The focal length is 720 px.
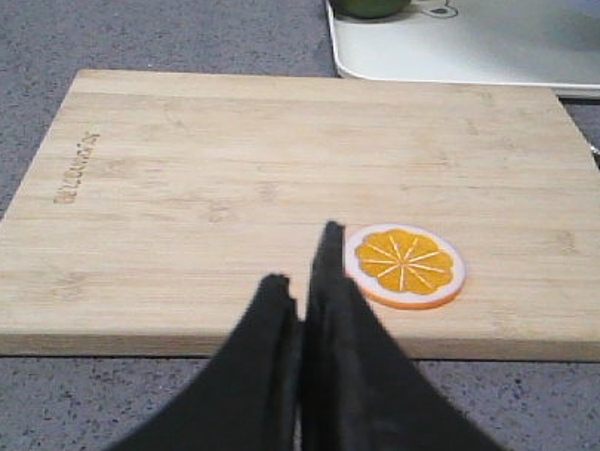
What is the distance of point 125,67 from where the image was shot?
1.757 ft

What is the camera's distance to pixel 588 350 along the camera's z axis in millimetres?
321

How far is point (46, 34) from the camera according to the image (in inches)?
22.62

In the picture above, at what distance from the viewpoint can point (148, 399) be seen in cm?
30.1

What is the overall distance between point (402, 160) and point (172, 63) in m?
0.218

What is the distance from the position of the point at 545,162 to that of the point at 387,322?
17.4 centimetres

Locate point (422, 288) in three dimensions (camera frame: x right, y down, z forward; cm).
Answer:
(5.5, 2.8, 33.0)

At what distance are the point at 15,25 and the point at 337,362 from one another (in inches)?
22.51

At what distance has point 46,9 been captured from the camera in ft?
2.022

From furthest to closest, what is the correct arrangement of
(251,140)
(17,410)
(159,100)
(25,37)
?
(25,37), (159,100), (251,140), (17,410)

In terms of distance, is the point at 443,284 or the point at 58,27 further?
the point at 58,27

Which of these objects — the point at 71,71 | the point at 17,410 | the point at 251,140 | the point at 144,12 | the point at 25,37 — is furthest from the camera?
the point at 144,12

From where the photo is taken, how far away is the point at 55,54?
54.8cm

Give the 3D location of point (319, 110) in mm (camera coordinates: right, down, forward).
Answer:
(12, -74, 464)

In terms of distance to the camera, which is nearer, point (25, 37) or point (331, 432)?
point (331, 432)

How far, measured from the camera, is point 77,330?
12.17 inches

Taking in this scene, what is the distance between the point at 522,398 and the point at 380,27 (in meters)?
0.394

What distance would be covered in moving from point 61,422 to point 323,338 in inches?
8.45

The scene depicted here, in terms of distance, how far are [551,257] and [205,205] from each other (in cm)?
17.6

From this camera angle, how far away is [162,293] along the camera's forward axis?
32.7 cm

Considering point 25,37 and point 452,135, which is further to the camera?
point 25,37

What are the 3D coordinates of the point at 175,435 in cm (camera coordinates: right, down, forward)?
(-1.2, 2.0, 7.4)

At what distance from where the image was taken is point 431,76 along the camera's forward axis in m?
0.547
